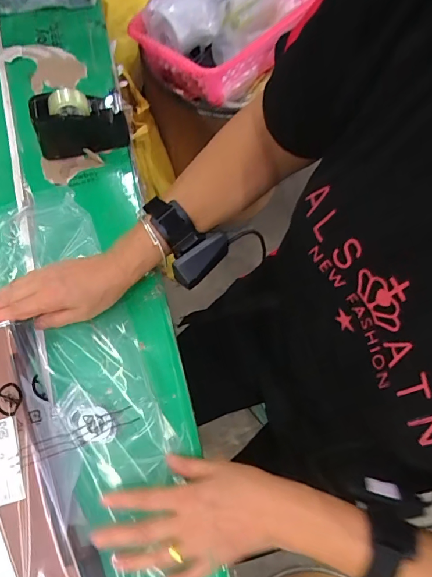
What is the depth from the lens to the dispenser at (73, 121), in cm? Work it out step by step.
Edge pixels: (32, 123), (128, 124)
Physical size parallel to the image plane ≈ 12.3 cm
Apparent size = √((128 - 32)² + (124 - 123)²) = 96 px
Focal length ≈ 400 px
Depth = focal length · physical size / apparent size = 400 · 12.3 / 96 = 51.2 cm
